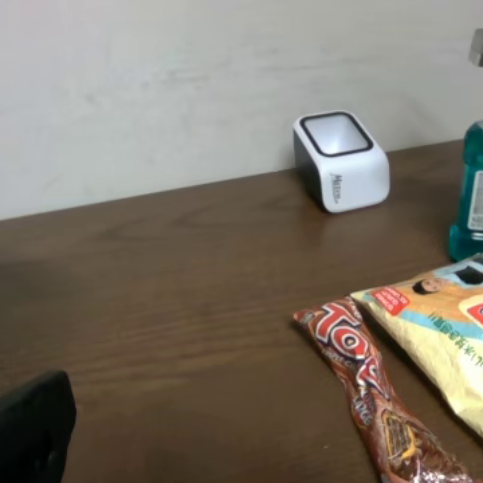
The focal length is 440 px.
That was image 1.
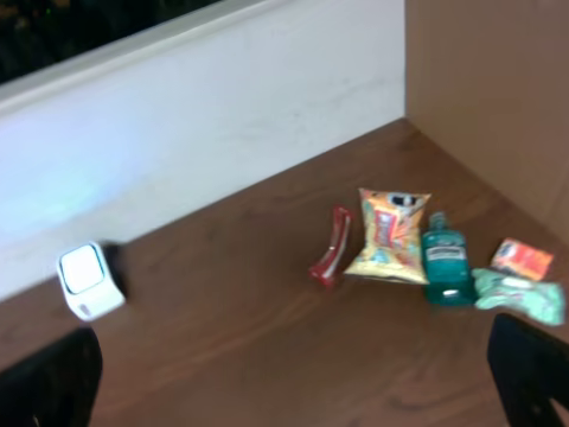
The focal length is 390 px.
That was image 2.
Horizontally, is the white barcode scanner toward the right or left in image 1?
right
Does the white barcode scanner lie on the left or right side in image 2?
left
